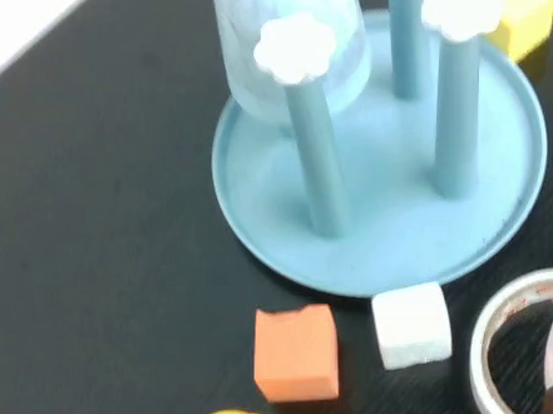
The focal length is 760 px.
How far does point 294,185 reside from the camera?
19.12 inches

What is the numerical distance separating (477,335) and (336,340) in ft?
0.254

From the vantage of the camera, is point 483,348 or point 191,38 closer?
point 483,348

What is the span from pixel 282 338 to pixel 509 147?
0.638ft

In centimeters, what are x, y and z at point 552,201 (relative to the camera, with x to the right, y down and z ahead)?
(16.7, -0.4, 45.7)

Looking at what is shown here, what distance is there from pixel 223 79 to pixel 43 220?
15.8 centimetres

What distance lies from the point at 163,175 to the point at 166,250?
5.9 centimetres

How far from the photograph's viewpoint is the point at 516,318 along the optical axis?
1.362 feet

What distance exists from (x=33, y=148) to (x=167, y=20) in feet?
0.463

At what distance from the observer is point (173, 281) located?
18.41 inches

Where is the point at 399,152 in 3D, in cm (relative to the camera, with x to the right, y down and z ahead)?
(7.8, -3.5, 48.6)

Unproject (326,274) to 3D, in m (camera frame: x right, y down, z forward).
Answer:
(0.029, 0.040, 0.446)

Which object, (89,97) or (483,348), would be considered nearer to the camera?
(483,348)

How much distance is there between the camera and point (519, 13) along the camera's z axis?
1.642ft

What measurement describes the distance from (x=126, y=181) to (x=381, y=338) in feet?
0.707

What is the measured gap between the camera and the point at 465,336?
1.369 ft

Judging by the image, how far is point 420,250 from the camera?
446 millimetres

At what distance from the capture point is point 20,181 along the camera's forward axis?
1.736 feet

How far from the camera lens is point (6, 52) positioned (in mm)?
587

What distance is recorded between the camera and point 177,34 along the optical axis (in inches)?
22.99
